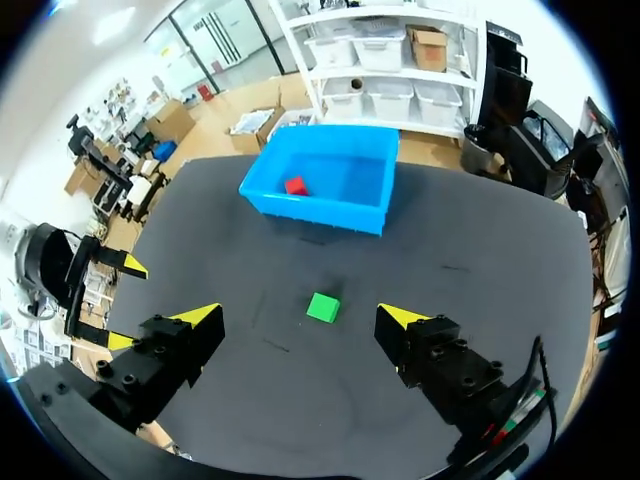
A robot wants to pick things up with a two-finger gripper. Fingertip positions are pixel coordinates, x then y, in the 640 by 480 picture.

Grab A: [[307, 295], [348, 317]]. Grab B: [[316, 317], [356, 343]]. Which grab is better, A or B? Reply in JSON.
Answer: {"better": "A", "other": "finger_hits_object"}

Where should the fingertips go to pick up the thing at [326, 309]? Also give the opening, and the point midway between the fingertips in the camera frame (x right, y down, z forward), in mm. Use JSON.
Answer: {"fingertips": [[308, 303], [345, 316]], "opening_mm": 52, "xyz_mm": [23, 96, 256]}

